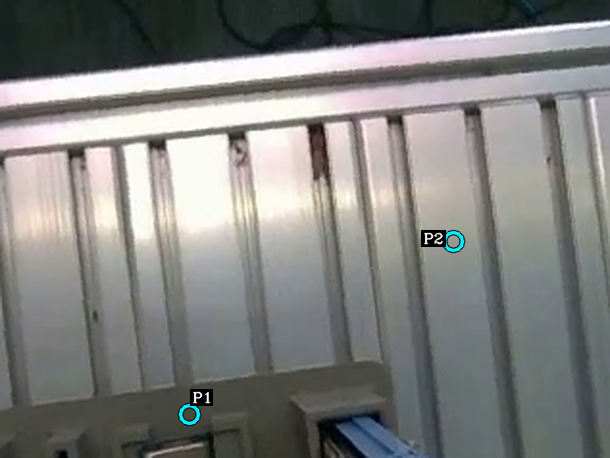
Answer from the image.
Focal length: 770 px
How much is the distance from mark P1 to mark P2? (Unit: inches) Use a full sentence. The distance of mark P1 from mark P2 is about 6.2 inches.
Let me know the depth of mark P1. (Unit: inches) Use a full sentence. The distance from the camera to mark P1 comes out to 14.1 inches.
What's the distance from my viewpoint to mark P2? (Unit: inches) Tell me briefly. The depth of mark P2 is 15.5 inches.
